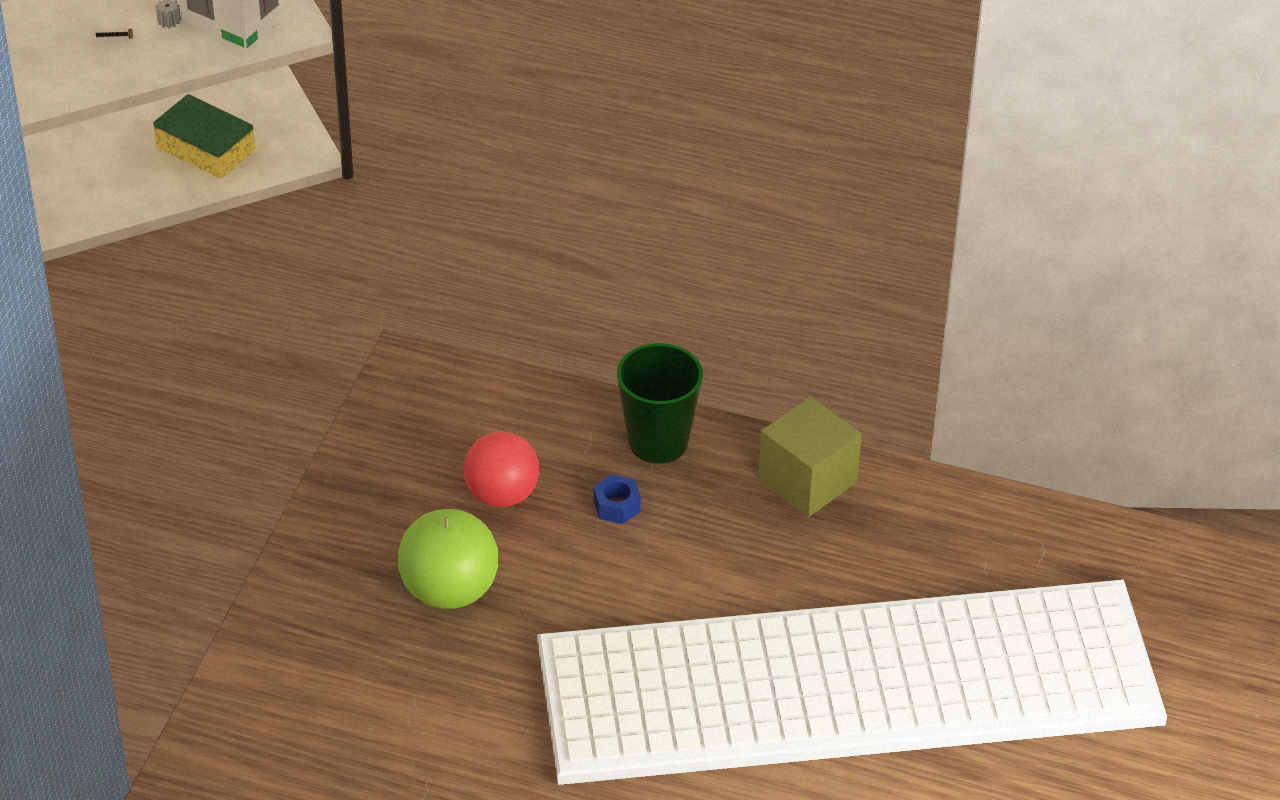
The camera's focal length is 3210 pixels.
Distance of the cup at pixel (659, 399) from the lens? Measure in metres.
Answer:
2.47 m.
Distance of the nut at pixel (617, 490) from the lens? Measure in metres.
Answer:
2.43 m.
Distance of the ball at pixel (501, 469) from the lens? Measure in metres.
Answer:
2.38 m.
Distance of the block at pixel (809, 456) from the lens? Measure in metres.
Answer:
2.39 m.
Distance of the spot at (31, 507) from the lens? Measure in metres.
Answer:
2.75 m.
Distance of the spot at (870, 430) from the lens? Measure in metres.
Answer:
3.52 m.
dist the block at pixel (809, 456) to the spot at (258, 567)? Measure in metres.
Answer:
0.42 m.
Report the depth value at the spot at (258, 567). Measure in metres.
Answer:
2.38 m.
